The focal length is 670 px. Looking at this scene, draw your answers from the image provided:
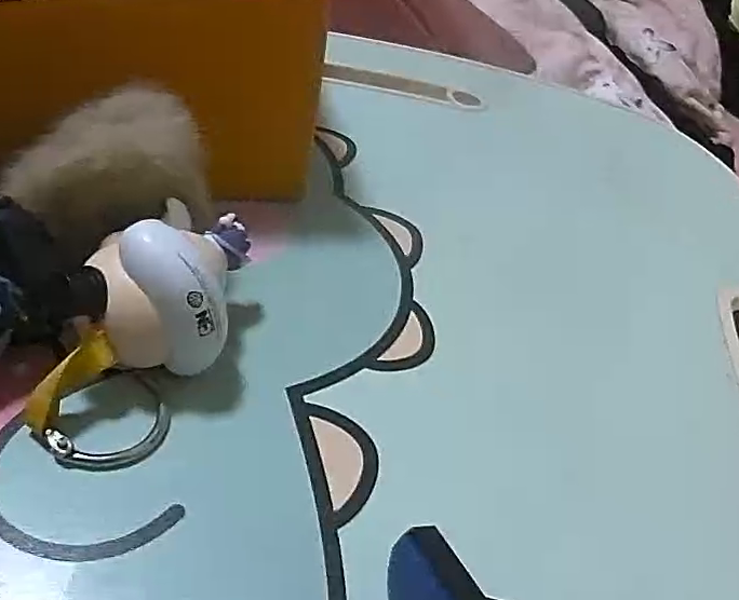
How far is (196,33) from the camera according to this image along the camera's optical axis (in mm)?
161

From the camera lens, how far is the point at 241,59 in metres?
0.171

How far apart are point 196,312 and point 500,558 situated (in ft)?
0.271

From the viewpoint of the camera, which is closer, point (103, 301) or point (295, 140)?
point (103, 301)

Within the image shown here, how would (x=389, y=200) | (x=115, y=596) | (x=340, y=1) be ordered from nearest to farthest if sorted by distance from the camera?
1. (x=115, y=596)
2. (x=389, y=200)
3. (x=340, y=1)

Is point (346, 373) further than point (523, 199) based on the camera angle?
No

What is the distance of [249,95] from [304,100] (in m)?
0.016

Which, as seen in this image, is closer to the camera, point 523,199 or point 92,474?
point 92,474

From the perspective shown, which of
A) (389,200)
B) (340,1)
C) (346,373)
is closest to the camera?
(346,373)

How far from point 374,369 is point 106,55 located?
0.352ft

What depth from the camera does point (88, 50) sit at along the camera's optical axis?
0.510ft

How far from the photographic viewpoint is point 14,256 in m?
0.127

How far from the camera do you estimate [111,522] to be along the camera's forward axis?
11.7 cm

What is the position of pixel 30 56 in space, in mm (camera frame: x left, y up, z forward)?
(85, 67, 151)

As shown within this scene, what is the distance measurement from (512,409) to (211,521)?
0.082 m

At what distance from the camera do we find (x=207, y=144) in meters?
0.185

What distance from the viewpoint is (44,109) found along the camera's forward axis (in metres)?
0.163

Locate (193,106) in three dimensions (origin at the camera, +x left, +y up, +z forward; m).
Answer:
(0.046, 0.055, 0.176)

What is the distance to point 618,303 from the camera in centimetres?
21.2

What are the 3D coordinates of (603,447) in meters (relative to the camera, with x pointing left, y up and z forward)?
(-0.062, -0.036, 0.163)

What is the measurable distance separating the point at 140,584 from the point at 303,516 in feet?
0.116

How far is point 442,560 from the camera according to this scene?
10.4 cm

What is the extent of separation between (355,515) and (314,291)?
68 millimetres
